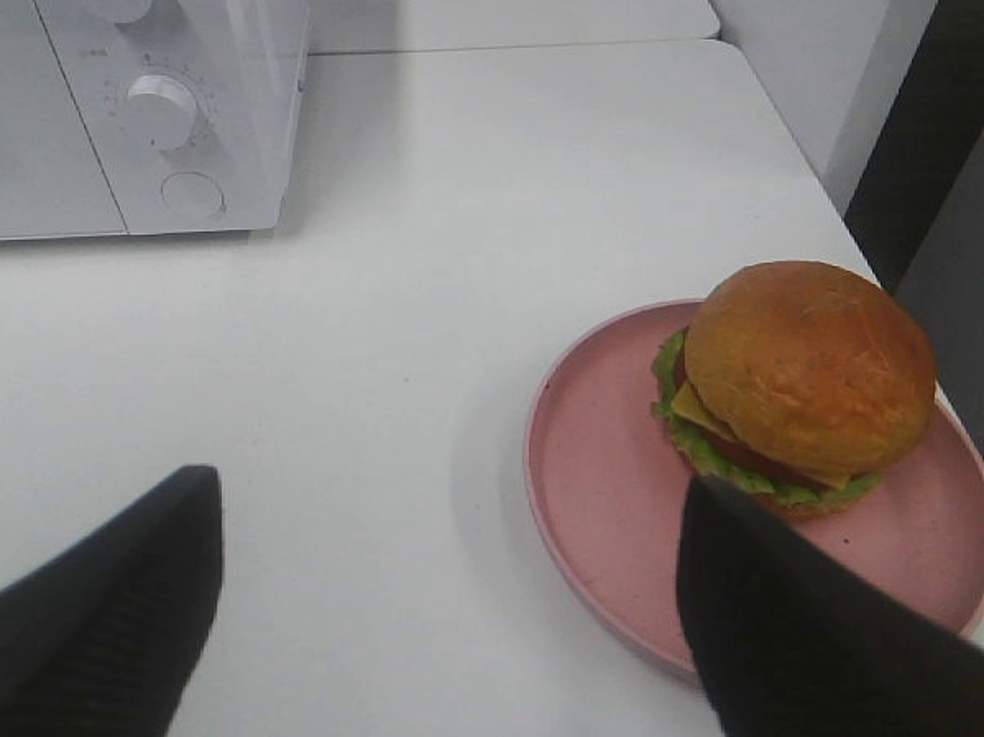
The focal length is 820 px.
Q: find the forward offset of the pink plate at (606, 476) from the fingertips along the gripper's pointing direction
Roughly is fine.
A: 10in forward.
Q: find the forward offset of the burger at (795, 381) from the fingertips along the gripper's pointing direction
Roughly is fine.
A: 8in forward.
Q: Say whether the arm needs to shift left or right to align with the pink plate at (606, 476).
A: It's right for the pink plate at (606, 476).
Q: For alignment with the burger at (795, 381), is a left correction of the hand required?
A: No
